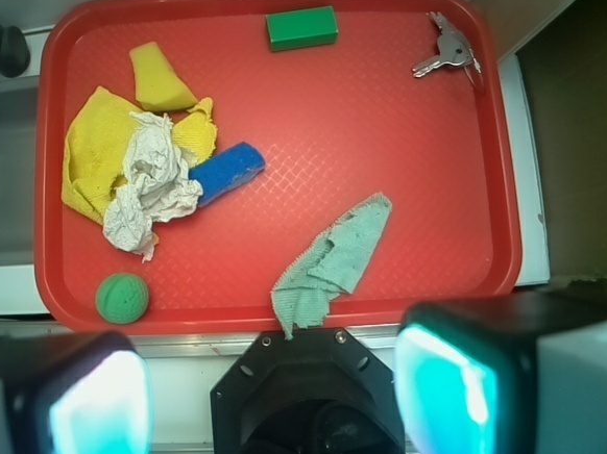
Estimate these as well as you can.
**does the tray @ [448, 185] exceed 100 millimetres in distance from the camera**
yes

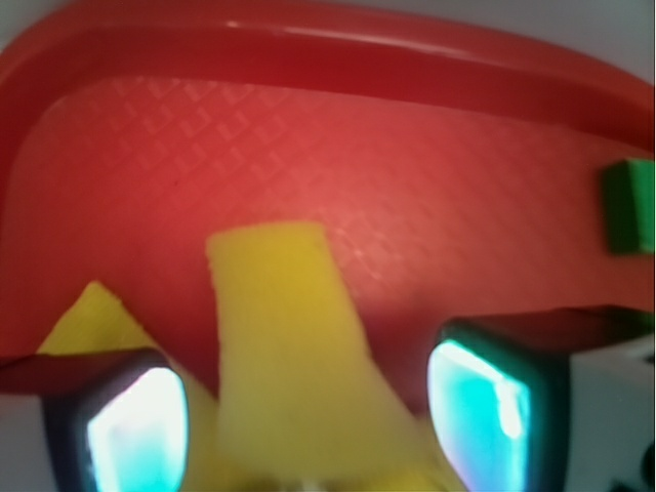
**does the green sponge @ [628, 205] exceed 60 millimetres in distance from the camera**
yes

